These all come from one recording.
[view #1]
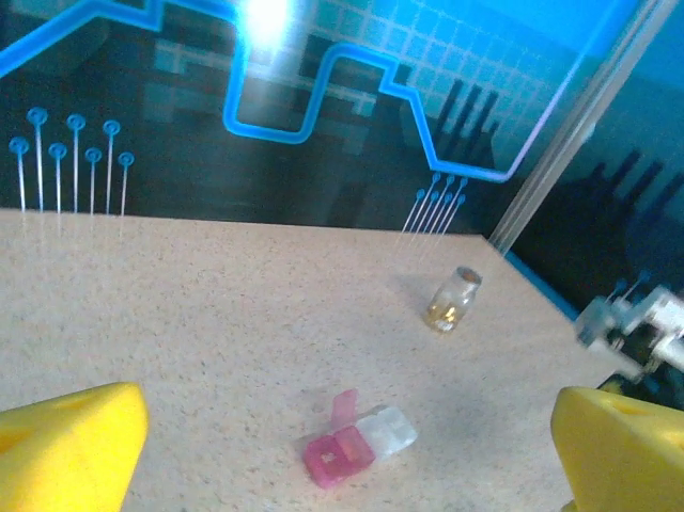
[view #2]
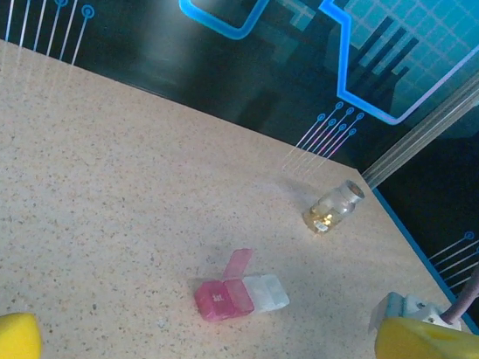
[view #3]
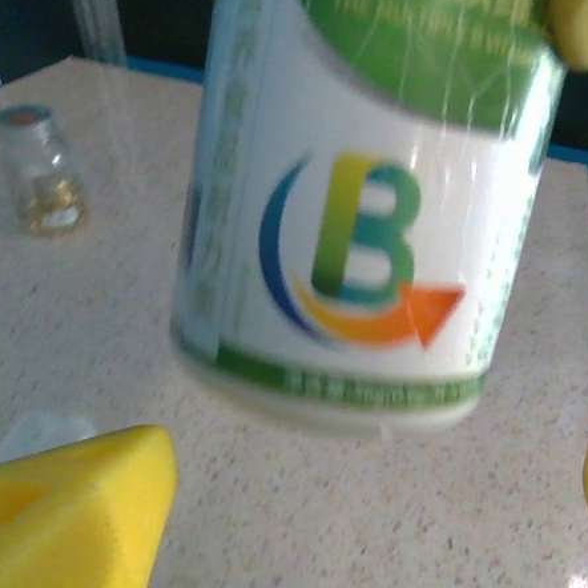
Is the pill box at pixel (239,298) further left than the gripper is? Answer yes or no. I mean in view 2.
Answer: No
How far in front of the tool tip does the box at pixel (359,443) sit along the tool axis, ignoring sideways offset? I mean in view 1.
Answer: 19.9 cm
